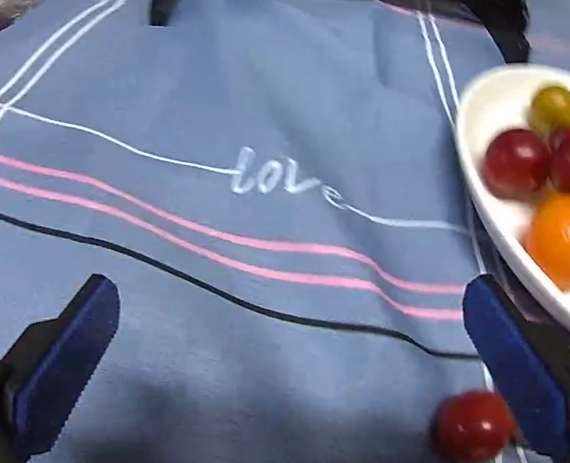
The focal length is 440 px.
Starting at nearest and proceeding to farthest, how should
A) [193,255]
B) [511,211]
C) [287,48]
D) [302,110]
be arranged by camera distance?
[193,255]
[511,211]
[302,110]
[287,48]

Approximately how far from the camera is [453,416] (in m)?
0.149

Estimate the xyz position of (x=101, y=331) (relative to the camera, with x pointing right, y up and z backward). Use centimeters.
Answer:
(-4.7, -2.7, -10.4)

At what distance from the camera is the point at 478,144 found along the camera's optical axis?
0.792 feet

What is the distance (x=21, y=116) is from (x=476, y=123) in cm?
28.2

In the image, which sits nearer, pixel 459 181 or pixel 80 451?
pixel 80 451

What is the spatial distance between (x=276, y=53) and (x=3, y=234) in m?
0.227

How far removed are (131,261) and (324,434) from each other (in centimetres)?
10.8

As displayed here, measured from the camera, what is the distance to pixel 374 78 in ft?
0.965

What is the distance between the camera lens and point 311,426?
0.157m

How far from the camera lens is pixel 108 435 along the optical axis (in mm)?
144

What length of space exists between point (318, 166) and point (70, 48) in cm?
20.8

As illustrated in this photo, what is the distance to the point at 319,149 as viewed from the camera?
249mm

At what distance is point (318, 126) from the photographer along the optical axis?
0.856ft

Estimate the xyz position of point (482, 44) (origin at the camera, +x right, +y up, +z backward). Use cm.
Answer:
(19.9, 17.9, -37.7)

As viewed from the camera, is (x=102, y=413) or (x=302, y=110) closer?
(x=102, y=413)

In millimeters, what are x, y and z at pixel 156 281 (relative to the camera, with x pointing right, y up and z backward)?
(-55, -23, -183)

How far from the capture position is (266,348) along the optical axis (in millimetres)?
175

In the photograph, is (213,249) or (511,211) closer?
(213,249)

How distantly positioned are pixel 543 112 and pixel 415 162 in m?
0.111

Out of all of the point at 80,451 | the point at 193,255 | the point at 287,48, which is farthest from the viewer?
the point at 287,48

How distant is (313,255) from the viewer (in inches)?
7.90

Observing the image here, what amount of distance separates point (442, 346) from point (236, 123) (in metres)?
0.168
